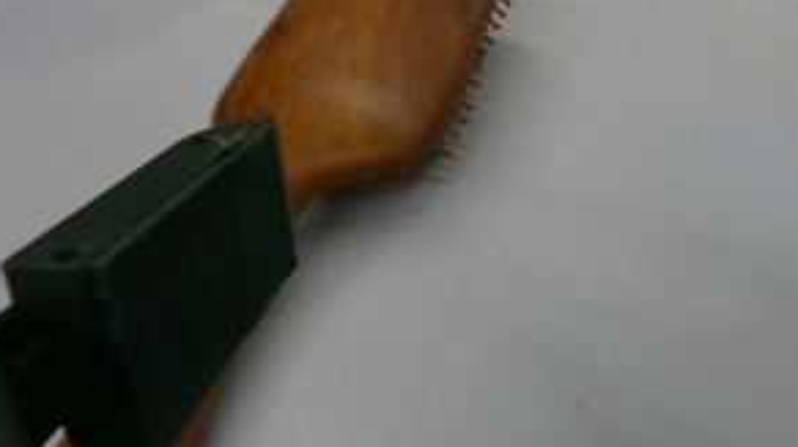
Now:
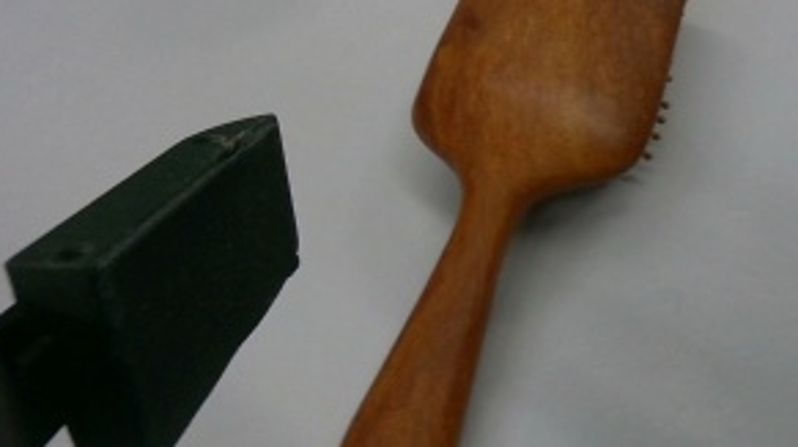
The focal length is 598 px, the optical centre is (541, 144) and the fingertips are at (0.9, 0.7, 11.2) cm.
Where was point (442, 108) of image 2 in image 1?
[237, 105]
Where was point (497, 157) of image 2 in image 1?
[283, 148]
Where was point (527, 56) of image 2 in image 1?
[325, 55]
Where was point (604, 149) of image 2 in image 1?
[386, 138]
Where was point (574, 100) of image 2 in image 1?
[362, 93]
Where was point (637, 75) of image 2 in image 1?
[429, 71]
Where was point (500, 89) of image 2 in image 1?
[293, 85]
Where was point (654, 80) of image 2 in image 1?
[446, 77]
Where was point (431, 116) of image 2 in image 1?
[227, 114]
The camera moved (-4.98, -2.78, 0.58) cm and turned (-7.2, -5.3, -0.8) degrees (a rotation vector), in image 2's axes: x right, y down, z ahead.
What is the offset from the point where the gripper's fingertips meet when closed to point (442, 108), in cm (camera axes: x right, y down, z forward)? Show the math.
Same point in image 1: (237, 105)
Lens distortion: small
With the camera's turn undone = (237, 105) rotated by (7.2, 5.3, 0.8) degrees = (301, 28)
Shift in x = 301 - 442 = -141 px
Pixels from centre = 301 - 541 = -240 px
Depth = (focal length * move right - pixels from centre * move ahead) / shift = (598 * (-4.98) - (-240) * 0.58) / (-141) = (-2978.04 - (-139.2)) / (-141) = -2838.84 / (-141) = 20.1 cm
Right of the camera = (x - centre x) * depth / focal length = (442 - 541) * 20.1 / 598 = -3.3 cm
Down from the camera = (y - centre y) * depth / focal length = (108 - 144) * 20.1 / 598 = -1.2 cm
Offset = (right, down, depth) - fingertips = (-3.3, -1.2, 20.1) - (0.9, 0.7, 11.2) = (-4.2, -1.9, 8.9) cm
Is that point where the fingertips would close? no
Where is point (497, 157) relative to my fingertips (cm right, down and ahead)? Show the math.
Same point in image 1: (283, 148)
Lens distortion: small
With the camera's turn undone = (283, 148) rotated by (7.2, 5.3, 0.8) degrees = (345, 70)
Shift in x = 345 - 497 = -152 px
Pixels from centre = 345 - 541 = -196 px
Depth = (focal length * move right - pixels from centre * move ahead) / shift = (598 * (-4.98) - (-196) * 0.58) / (-152) = (-2978.04 - (-113.68)) / (-152) = -2864.36 / (-152) = 18.8 cm
Right of the camera = (x - centre x) * depth / focal length = (497 - 541) * 18.8 / 598 = -1.4 cm
Down from the camera = (y - centre y) * depth / focal length = (157 - 144) * 18.8 / 598 = 0.4 cm
Offset = (right, down, depth) - fingertips = (-1.4, 0.4, 18.8) - (0.9, 0.7, 11.2) = (-2.3, -0.3, 7.6) cm
Is that point where the fingertips would close? no
